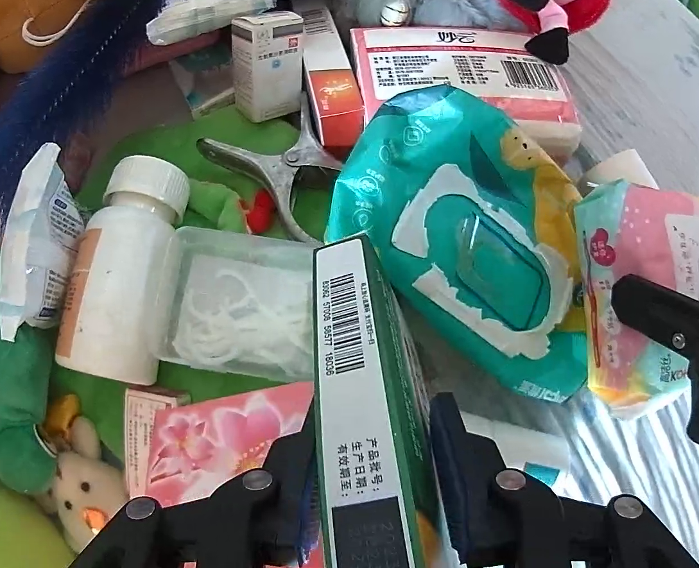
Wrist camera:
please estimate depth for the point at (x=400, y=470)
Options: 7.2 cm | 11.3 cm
7.2 cm
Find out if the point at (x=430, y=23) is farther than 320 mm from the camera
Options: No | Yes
No
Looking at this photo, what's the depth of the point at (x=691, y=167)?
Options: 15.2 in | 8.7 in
8.7 in
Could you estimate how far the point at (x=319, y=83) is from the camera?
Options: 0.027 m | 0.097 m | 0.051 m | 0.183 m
0.183 m
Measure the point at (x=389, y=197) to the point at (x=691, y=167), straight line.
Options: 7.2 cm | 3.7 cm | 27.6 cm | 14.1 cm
27.6 cm
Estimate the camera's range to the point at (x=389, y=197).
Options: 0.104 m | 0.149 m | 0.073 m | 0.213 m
0.149 m
